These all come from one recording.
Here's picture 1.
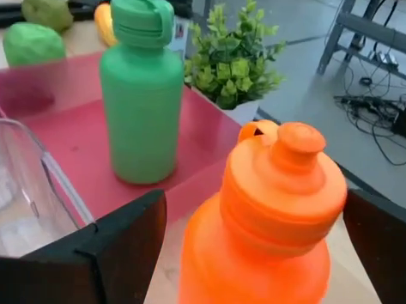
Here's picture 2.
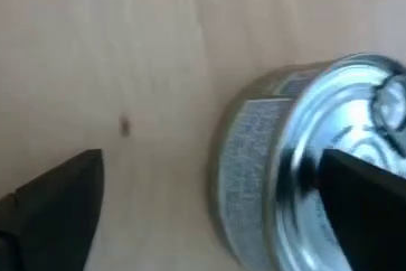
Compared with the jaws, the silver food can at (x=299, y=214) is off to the right.
